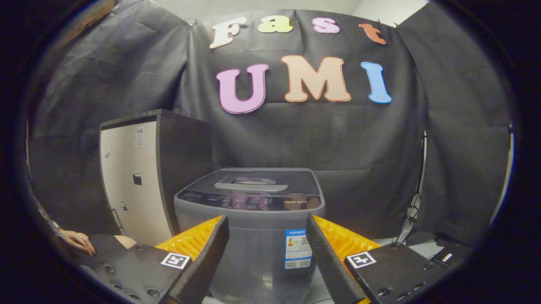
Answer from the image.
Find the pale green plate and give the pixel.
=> I can't tell, because I don't see any pale green plate.
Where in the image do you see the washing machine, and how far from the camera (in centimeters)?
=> 251,232, 31.3 centimeters
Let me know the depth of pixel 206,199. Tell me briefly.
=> 36.6 centimeters, roughly.
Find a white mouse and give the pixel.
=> I don't see any white mouse in this image.
